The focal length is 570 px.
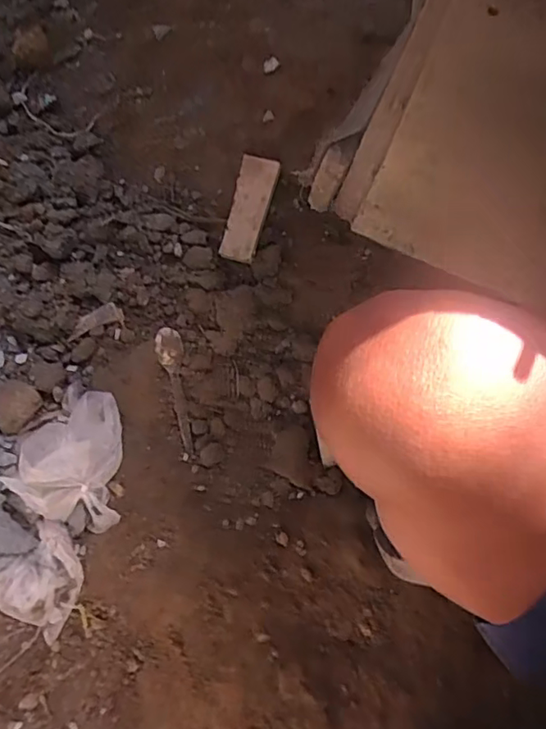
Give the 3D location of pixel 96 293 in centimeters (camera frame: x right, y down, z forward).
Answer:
(-20.7, -8.4, 67.1)

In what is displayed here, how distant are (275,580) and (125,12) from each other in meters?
0.686

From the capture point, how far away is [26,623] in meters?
0.591

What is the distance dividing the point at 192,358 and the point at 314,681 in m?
0.360

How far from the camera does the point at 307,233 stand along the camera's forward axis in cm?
67.0

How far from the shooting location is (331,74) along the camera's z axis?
2.147ft

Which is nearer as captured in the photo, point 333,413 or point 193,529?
point 333,413

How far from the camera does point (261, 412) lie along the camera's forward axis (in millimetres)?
646

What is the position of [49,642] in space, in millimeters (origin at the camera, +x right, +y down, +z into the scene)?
(-228, 283, 583)

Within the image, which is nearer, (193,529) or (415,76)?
(415,76)

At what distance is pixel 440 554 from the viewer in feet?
0.850

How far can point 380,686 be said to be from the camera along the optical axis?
1.850 feet

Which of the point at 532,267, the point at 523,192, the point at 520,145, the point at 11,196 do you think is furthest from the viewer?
the point at 11,196

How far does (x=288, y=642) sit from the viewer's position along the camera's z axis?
576mm

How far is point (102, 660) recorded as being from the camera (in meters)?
0.579

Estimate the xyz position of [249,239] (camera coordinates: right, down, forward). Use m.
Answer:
(-0.026, -0.139, 0.634)

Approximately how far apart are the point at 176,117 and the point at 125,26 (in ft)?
0.468

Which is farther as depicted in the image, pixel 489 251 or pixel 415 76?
pixel 489 251

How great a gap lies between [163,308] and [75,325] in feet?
0.349

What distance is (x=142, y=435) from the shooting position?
63.8 cm

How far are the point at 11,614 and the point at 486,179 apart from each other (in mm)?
607

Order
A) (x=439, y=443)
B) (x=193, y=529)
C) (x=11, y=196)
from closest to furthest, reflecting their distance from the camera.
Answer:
(x=439, y=443), (x=193, y=529), (x=11, y=196)

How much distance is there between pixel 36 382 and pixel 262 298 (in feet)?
0.920
